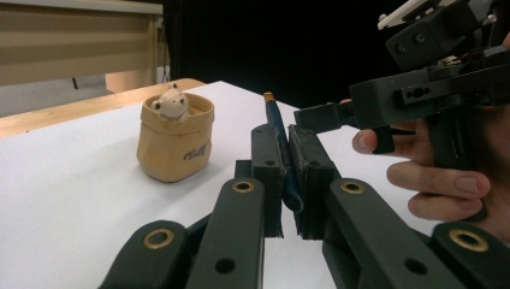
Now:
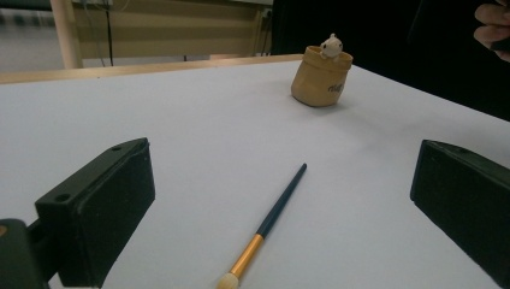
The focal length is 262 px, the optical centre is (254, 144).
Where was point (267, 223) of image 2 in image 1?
out of view
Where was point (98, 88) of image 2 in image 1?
out of view
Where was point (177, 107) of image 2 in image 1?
out of view
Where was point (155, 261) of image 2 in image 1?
out of view
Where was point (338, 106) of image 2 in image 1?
[208, 170]
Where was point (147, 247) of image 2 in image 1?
out of view
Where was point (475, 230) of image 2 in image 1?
on the gripper
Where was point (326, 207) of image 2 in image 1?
out of view
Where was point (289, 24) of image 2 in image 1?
[185, 35]
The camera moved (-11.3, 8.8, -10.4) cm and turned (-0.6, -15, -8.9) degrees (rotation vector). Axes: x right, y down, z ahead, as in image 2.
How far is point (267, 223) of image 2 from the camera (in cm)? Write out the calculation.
Same point in image 1: out of view, so can't triangulate
Estimated depth ≈ 19.0 cm
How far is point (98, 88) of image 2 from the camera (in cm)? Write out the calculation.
Same point in image 1: out of view, so can't triangulate
Estimated depth ≈ 33.5 cm
